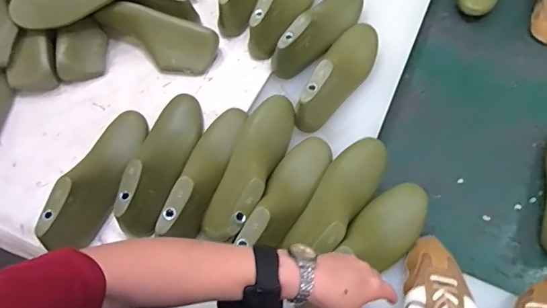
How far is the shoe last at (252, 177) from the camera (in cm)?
62.0
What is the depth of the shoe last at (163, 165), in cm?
64.6
